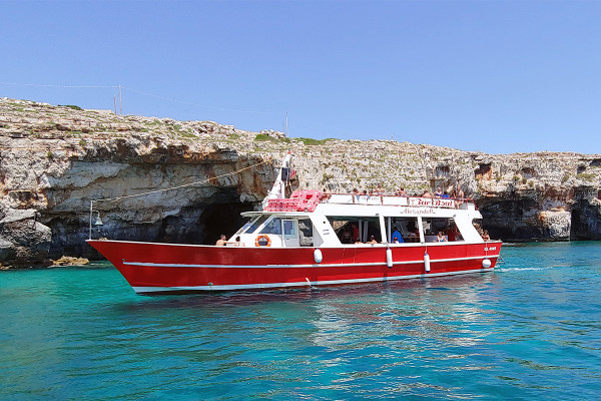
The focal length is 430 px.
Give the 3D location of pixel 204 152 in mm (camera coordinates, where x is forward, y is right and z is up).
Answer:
(28625, -6349, 3158)

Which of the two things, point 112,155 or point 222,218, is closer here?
point 112,155

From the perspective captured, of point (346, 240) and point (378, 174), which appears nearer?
point (346, 240)

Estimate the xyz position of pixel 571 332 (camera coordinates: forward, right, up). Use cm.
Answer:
(970, 610, -296)

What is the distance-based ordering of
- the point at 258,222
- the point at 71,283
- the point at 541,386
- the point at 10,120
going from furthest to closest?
the point at 10,120
the point at 71,283
the point at 258,222
the point at 541,386

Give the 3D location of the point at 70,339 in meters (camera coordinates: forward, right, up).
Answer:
(9.65, -5.14, -3.10)

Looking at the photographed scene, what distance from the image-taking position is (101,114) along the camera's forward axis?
32.0m

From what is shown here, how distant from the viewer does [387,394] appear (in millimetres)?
6434

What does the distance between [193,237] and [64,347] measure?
27459mm

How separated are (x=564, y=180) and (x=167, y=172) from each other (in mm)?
40144

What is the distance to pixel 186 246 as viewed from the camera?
521 inches

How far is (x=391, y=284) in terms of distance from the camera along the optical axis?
666 inches

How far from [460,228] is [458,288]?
463cm

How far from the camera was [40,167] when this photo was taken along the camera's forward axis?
1026 inches

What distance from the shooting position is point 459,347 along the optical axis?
8.63m

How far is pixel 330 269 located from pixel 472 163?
3216 cm

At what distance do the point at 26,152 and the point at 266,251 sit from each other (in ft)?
64.3

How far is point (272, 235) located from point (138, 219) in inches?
739

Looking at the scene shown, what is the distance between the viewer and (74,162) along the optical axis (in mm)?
26922

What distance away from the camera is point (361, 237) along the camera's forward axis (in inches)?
707

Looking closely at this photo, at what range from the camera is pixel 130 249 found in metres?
12.9

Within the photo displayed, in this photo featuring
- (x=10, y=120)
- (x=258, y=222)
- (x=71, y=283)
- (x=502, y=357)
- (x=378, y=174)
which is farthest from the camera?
(x=378, y=174)

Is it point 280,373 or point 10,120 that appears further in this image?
point 10,120
